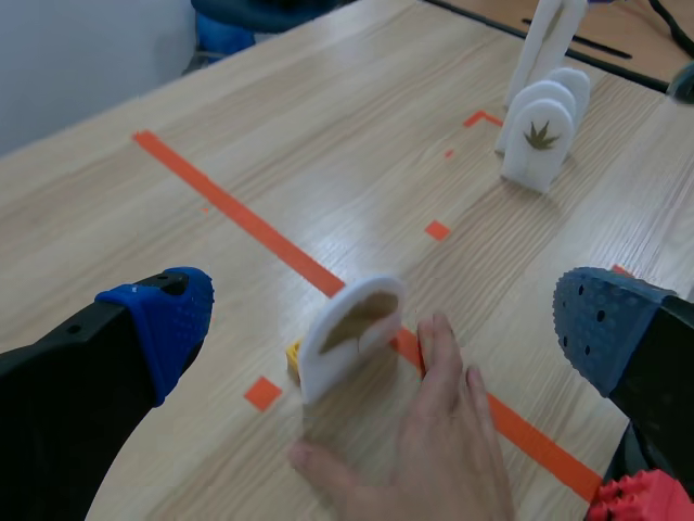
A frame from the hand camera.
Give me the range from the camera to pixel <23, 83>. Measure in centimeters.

About 111.0 centimeters

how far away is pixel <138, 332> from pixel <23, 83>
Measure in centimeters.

About 140.3 centimeters

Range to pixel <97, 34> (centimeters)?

About 123.9 centimeters

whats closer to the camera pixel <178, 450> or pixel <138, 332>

Pixel <138, 332>

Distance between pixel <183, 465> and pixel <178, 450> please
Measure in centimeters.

About 1.0 centimeters

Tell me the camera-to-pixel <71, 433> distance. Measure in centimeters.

About 7.0 centimeters

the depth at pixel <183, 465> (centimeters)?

About 27.8 centimeters

